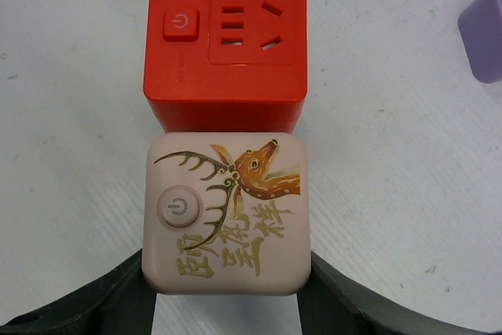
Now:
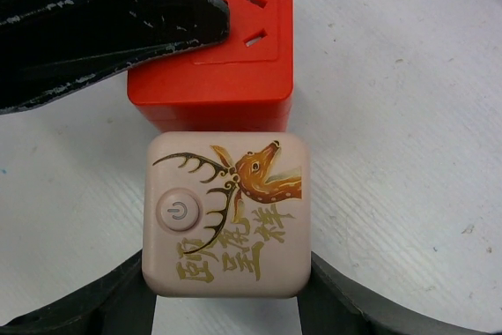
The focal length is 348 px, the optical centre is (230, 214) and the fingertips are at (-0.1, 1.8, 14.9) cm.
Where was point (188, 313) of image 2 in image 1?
[166, 334]
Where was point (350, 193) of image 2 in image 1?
[329, 228]
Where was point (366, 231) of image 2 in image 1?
[342, 265]
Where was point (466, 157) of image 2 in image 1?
[433, 204]
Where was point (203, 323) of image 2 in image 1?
out of view
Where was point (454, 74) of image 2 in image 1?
[427, 128]
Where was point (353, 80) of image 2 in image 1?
[339, 124]
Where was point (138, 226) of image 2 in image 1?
[121, 244]
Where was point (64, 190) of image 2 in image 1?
[45, 202]
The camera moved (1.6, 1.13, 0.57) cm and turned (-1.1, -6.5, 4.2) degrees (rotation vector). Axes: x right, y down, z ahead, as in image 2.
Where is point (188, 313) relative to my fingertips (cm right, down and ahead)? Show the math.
In image 1: (166, 334)
Lens distortion: small
Without the rotation = (166, 334) rotated by (1.1, 6.5, -4.2) degrees = (215, 328)
Disparity in x = 215 - 188 = 27 px
Pixels from centre = 215 - 230 = -15 px
Depth = (focal length · move right - pixels from centre · move ahead) / disparity = (348 · 1.6 - (-15) · 0.57) / 27 = (556.8 - (-8.55)) / 27 = 565.35 / 27 = 20.9 cm
Right of the camera = (x - centre x) · depth / focal length = (188 - 230) · 20.9 / 348 = -2.5 cm
Down from the camera = (y - centre y) · depth / focal length = (313 - 214) · 20.9 / 348 = 5.9 cm
Offset = (right, down, depth) - fingertips = (-2.5, 5.9, 20.9) - (-0.1, 1.8, 14.9) = (-2.4, 4.1, 6.0) cm
Would the fingertips close on that exact spot? no
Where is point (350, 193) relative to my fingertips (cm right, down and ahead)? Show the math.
In image 1: (329, 228)
Lens distortion: small
Without the rotation = (329, 228) rotated by (1.1, 6.5, -4.2) degrees = (374, 213)
Disparity in x = 374 - 350 = 24 px
Pixels from centre = 374 - 230 = 144 px
Depth = (focal length · move right - pixels from centre · move ahead) / disparity = (348 · 1.6 - 144 · 0.57) / 24 = (556.8 - 82.08) / 24 = 474.72 / 24 = 19.8 cm
Right of the camera = (x - centre x) · depth / focal length = (350 - 230) · 19.8 / 348 = 6.8 cm
Down from the camera = (y - centre y) · depth / focal length = (193 - 214) · 19.8 / 348 = -1.2 cm
Offset = (right, down, depth) - fingertips = (6.8, -1.2, 19.8) - (-0.1, 1.8, 14.9) = (6.9, -3.0, 4.9) cm
Would the fingertips close on that exact spot? no
